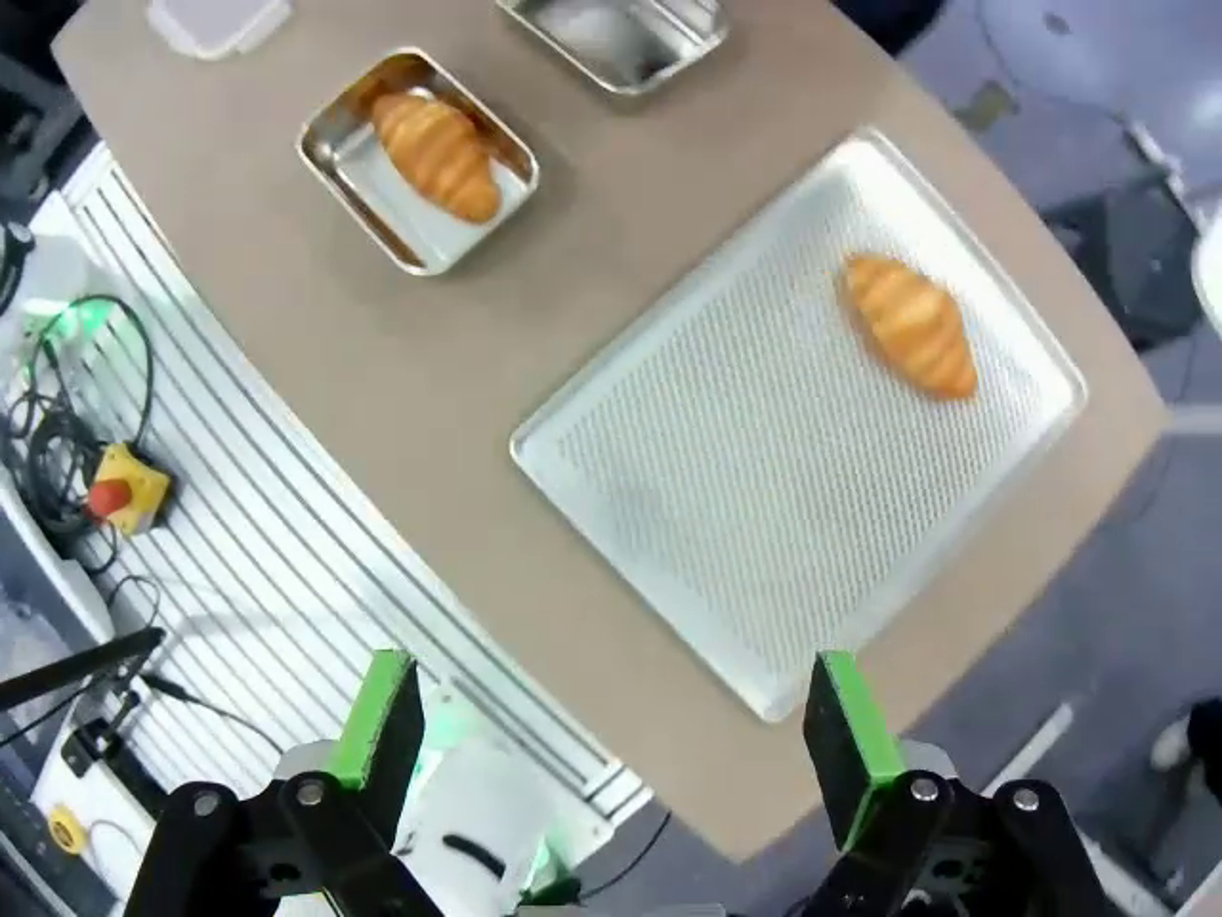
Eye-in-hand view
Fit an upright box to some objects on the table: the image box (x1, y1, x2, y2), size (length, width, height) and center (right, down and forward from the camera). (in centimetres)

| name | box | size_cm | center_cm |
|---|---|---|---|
| rectangular metal container | [298, 48, 538, 275] | [17.6, 13.7, 4.3] | [-15.7, -24.0, 50.4] |

